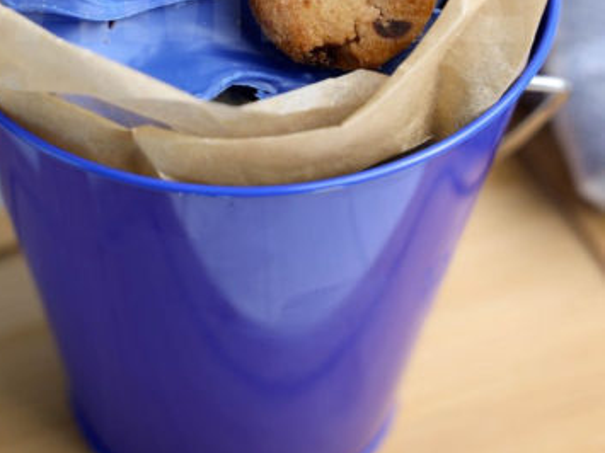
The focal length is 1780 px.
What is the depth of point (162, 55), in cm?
33.6
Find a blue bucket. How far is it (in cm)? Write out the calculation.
Position in the image: (241, 293)
Edge pixels: (46, 309), (445, 268)
Apparent size = √((445 − 46)² + (309 − 268)²) = 401 px
True size ≈ 7.8 cm
Distance from the camera = focal length × true size ÷ apparent size = 1780 × 7.8 ÷ 401 = 34.6 cm
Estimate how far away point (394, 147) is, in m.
0.33
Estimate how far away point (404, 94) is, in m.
0.32
